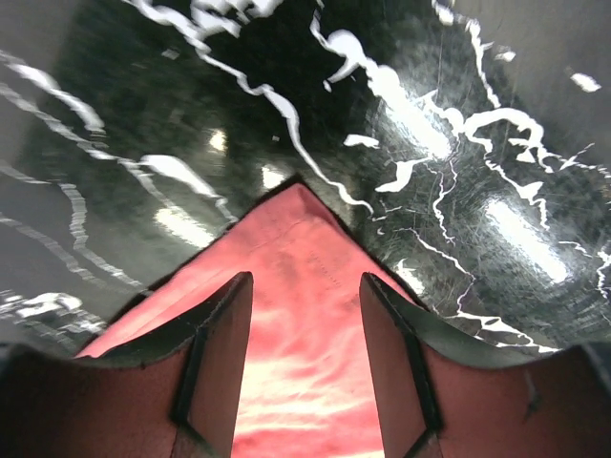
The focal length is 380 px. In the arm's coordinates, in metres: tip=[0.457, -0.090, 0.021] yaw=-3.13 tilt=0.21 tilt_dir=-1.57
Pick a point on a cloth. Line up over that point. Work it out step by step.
Cloth: at (306, 396)
Where the gripper would land: (305, 260)
Gap right in the picture ≈ 0.000 m
Gap up in the picture ≈ -0.120 m
Picture right, in the arm's axes = (cos(yaw), sin(yaw)) = (cos(-3.13), sin(-3.13)) = (-1.000, -0.012)
Picture up, in the arm's axes = (-sin(yaw), cos(yaw)) = (0.012, -1.000)
Move = gap right * picture right + gap up * picture up = 0.000 * (-1.000, -0.012) + (-0.120) * (0.012, -1.000) = (-0.001, 0.120) m
New position = tip + move = (0.457, -0.090) + (-0.001, 0.120) = (0.456, 0.030) m
Length of the move = sqrt((-0.001)^2 + 0.120^2) = 0.120 m
Lined up before moving (within 0.02 m)? 0.120 >= 0.02, so no
